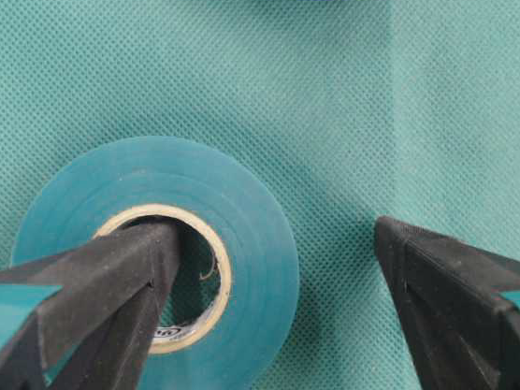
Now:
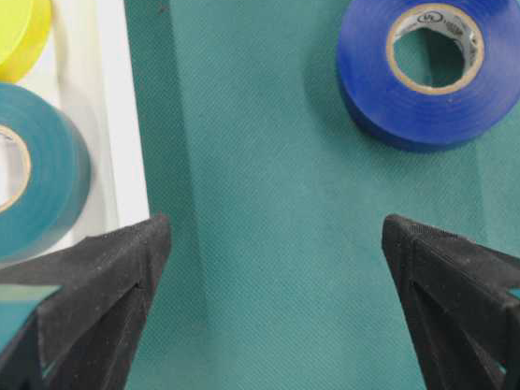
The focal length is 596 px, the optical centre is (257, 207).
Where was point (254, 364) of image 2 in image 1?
hidden
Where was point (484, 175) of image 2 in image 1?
[398, 35]
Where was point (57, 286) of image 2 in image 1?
on the gripper
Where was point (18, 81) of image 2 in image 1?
out of view
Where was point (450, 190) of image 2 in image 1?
[348, 55]
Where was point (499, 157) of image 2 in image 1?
[421, 11]
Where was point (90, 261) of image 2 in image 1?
on the gripper
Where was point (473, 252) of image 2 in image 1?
on the gripper
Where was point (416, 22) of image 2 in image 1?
out of view
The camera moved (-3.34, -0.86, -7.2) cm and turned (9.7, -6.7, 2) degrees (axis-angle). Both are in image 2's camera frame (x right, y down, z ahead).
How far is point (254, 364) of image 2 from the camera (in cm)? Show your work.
Match in image 1: hidden, so can't triangulate
Estimated depth ≈ 23.4 cm
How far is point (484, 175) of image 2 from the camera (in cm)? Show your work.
Match in image 1: (398, 35)
Lens distortion: small
Without the rotation = (398, 35) rotated by (-9.7, 6.7, -2) degrees = (463, 130)
Parallax in y = 130 − 175 = -45 px
Pixels from centre = 130 − 207 = -77 px
Depth = (focal length × move down − pixels from centre × move ahead) ÷ parallax = (596 × (-0.86) − (-77) × (-7.2)) ÷ (-45) = (-512.56 − 554.4) ÷ (-45) = -1066.96 ÷ (-45) = 23.7 cm
